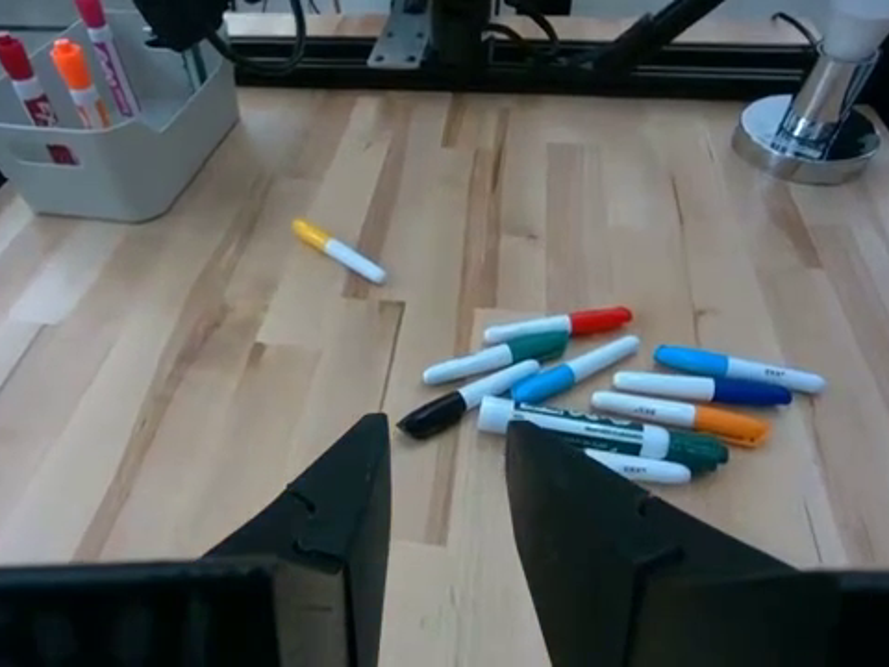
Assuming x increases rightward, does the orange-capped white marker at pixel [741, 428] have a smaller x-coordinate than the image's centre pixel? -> No
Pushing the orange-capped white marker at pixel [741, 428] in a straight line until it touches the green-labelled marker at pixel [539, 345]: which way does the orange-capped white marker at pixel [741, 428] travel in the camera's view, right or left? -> Left
